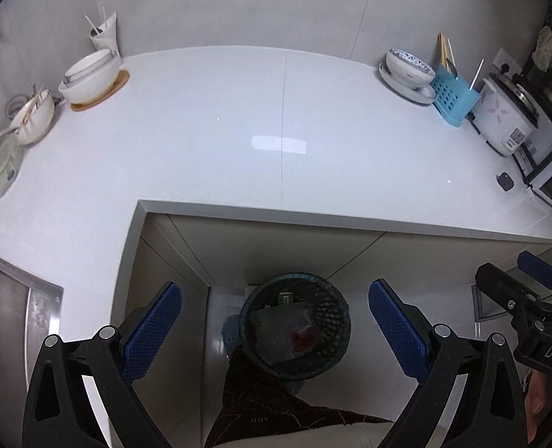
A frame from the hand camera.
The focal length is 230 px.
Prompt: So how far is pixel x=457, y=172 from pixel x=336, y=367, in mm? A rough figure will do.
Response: about 972 mm

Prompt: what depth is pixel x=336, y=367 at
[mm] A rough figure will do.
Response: about 939 mm

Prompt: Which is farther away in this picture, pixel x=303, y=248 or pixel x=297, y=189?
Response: pixel x=303, y=248

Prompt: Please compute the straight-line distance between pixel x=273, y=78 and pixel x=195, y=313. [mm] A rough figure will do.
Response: about 765 mm

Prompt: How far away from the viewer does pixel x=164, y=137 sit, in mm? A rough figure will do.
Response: about 345 mm

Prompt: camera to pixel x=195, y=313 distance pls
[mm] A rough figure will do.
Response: about 753 mm

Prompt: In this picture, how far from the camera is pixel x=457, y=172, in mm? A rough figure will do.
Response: about 392 mm

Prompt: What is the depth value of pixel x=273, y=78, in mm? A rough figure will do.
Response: about 452 mm

